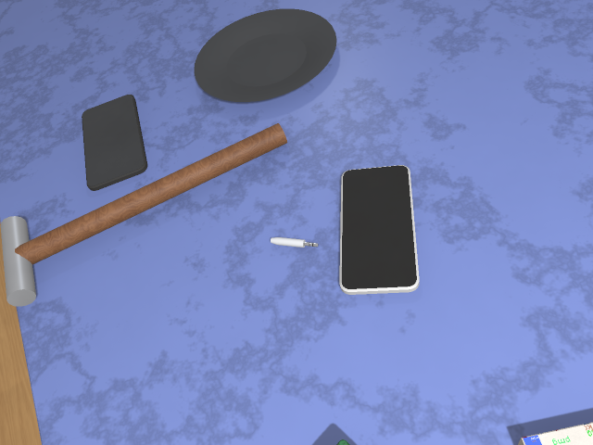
camera range to the plate @ (x=265, y=55): 0.717m.
depth at the phone @ (x=377, y=232): 0.503m.
point (x=193, y=0) depth estimate: 0.853m.
proximity winner point (x=544, y=392) vs the plug @ (x=292, y=242): Point (x=544, y=392).
range to point (x=361, y=205): 0.526m.
point (x=265, y=15) z-depth: 0.757m.
camera-to-point (x=407, y=168) distance: 0.543m.
